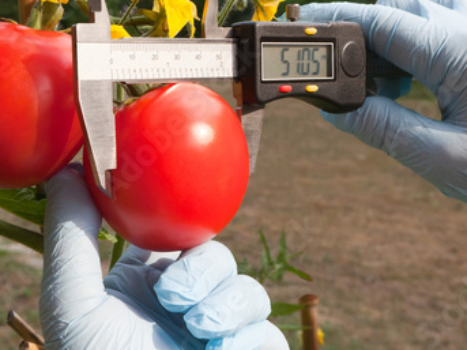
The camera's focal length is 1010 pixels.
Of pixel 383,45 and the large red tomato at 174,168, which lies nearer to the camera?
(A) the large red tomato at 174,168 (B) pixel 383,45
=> A
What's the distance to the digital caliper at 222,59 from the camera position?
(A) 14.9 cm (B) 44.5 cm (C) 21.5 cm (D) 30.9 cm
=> B
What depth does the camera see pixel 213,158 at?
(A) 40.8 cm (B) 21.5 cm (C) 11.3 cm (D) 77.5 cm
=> A
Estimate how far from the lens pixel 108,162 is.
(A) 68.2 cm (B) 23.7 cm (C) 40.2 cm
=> C
